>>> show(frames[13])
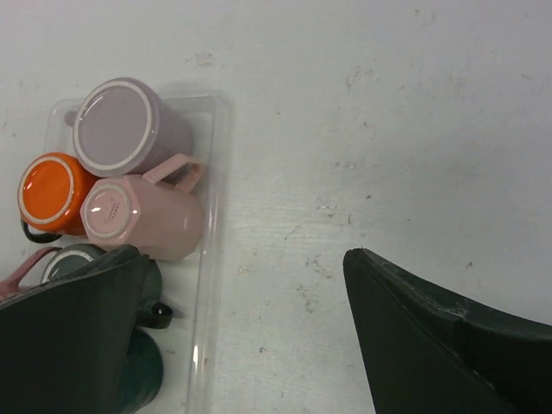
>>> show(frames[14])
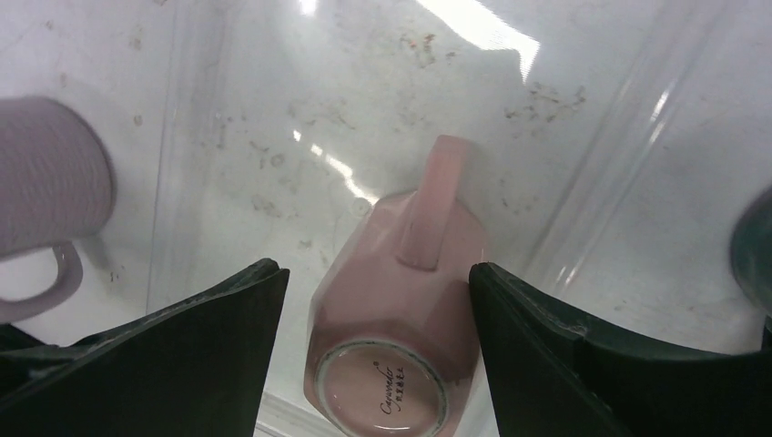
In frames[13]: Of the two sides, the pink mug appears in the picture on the left.
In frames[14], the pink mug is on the left.
